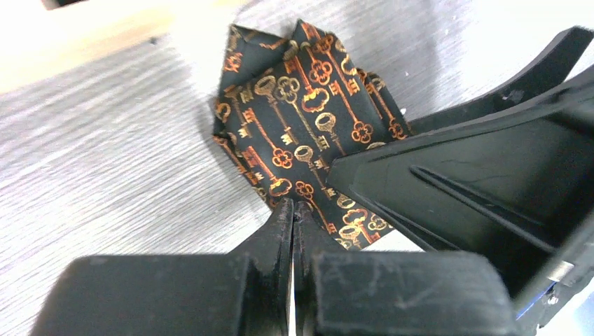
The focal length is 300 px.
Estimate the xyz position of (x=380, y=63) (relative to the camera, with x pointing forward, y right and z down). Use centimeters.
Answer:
(19.2, 5.3, -6.8)

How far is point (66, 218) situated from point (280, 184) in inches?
4.01

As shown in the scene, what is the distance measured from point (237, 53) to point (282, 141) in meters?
0.053

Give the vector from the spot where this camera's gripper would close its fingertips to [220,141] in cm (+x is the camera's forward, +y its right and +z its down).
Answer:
(0.5, -3.6, -3.2)

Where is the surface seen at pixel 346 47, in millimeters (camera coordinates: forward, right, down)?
(181, 30, -73)

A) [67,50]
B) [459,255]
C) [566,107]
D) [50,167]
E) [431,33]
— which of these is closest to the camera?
[459,255]

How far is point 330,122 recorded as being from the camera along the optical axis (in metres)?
0.142

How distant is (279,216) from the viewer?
11.8 cm

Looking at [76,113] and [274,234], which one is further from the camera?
[76,113]

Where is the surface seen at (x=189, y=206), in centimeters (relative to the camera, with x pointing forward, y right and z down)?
(16.2, -5.7, 1.9)

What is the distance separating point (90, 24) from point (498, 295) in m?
0.119

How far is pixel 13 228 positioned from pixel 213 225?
0.087 meters

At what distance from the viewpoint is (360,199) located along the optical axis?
12.6 cm

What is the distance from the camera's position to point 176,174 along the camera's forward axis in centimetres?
15.6

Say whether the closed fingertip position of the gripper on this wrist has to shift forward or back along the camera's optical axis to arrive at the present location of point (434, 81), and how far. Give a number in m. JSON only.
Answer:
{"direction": "forward", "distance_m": 0.063}

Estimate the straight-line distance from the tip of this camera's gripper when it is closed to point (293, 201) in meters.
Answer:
0.003

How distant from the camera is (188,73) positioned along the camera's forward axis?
15.0 cm

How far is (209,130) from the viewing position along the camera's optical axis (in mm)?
159

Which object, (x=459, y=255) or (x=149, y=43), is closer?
(x=459, y=255)

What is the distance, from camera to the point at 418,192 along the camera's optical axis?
0.374 ft

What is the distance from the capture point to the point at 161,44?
14.3 centimetres

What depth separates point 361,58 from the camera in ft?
0.611

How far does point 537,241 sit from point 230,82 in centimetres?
14.3

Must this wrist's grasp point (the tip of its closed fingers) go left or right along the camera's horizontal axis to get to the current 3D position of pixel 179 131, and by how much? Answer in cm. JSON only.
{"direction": "left", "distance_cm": 5.7}

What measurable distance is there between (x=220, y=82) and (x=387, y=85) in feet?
0.353

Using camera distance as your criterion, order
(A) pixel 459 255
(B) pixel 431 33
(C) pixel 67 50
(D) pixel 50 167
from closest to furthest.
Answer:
(A) pixel 459 255, (C) pixel 67 50, (D) pixel 50 167, (B) pixel 431 33
